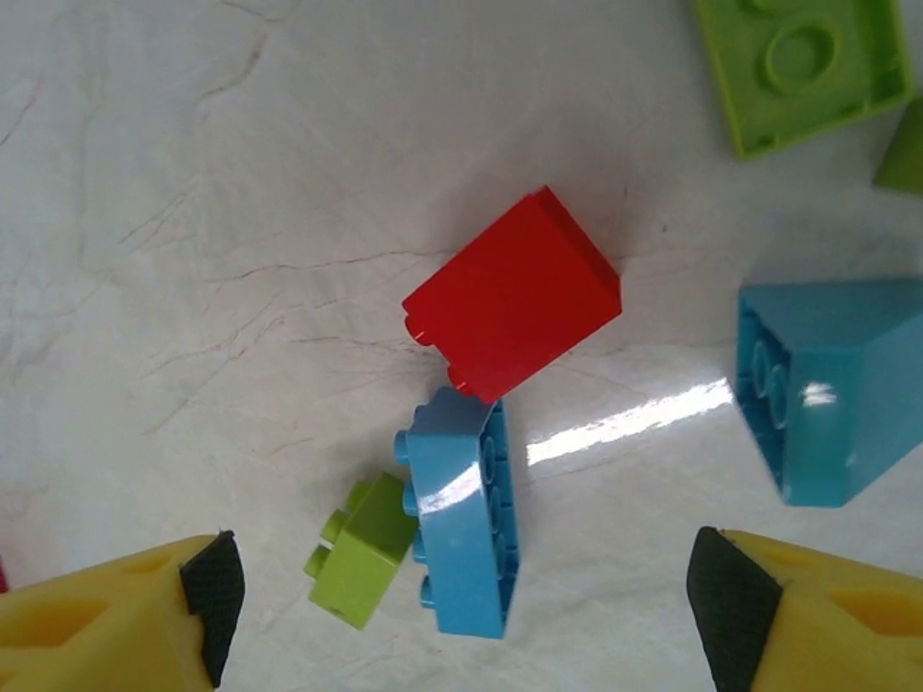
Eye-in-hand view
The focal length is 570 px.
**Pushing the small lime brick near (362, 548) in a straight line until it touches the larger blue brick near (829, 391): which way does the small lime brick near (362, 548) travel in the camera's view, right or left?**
right

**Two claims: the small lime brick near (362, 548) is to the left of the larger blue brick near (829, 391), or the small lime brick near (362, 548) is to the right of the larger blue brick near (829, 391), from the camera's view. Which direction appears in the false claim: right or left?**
right

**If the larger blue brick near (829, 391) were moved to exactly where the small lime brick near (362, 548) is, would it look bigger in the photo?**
no

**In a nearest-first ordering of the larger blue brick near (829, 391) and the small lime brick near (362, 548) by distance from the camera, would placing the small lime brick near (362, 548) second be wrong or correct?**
correct

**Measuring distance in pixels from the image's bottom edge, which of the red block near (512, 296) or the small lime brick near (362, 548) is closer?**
the small lime brick

